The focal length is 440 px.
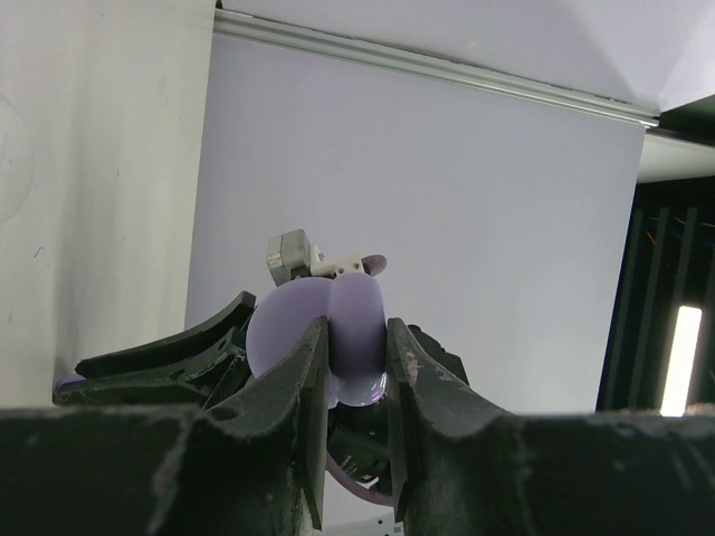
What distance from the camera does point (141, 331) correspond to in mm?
450

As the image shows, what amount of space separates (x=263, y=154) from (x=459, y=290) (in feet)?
1.54

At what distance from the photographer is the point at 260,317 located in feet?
0.50

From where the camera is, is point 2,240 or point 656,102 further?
point 656,102

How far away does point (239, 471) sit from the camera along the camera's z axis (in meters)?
0.04

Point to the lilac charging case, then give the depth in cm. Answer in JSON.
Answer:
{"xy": [355, 299], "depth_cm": 14.4}

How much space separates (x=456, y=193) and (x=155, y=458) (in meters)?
0.88

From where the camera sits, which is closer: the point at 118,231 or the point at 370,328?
the point at 370,328

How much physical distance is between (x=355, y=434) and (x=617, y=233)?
920 mm

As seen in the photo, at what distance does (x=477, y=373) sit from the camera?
928 millimetres

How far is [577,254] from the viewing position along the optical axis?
3.141 feet

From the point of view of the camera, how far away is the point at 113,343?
360 mm

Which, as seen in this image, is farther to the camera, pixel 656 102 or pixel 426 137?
pixel 656 102

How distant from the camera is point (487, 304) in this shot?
0.92 meters

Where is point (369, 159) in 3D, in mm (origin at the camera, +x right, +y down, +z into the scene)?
(9, -205, 828)

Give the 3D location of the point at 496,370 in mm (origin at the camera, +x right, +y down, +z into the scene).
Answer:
(285, 223, 938)

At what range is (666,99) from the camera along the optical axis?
0.89m

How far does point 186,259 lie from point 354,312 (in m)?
0.60
